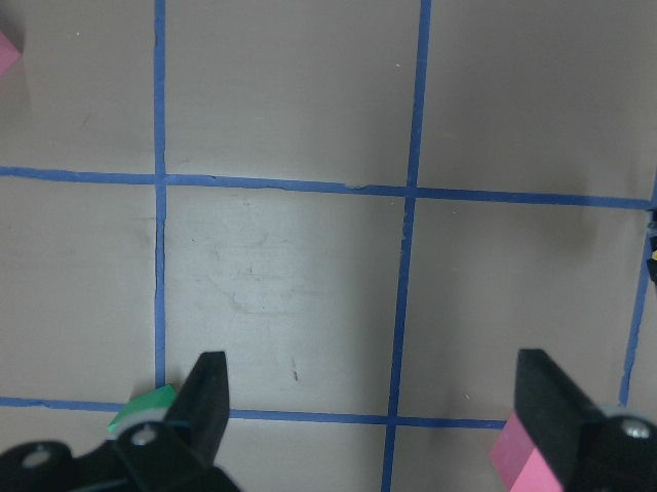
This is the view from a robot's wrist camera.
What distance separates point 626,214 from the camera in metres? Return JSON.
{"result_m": 0.463}
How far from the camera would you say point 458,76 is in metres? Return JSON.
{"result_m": 0.440}
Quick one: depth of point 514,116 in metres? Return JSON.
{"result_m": 0.446}
